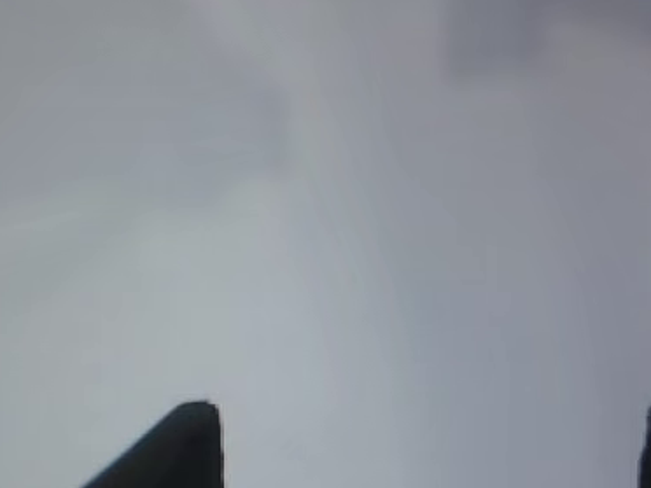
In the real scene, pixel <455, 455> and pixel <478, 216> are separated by 7.3 cm, point to point.
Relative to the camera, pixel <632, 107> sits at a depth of 22.8 cm.
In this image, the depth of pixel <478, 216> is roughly 23.8 cm.
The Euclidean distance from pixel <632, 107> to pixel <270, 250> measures 10.8 cm.
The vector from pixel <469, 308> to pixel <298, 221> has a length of 5.5 cm.
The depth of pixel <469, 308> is 24.4 cm.
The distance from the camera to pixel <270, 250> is 24.5 cm.
